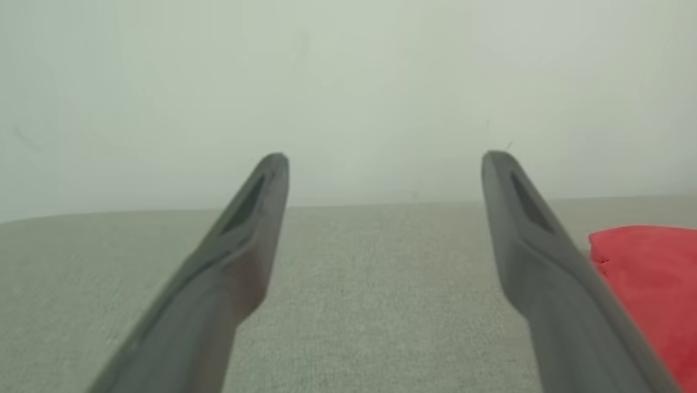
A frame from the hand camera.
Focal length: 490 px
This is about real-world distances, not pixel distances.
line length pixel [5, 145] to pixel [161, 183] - 17.9 cm.
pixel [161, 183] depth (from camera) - 61.2 cm.
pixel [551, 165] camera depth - 65.3 cm.
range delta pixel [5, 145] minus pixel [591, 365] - 51.0 cm.
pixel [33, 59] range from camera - 53.5 cm.
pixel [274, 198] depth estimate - 9.7 cm.
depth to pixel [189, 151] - 59.8 cm.
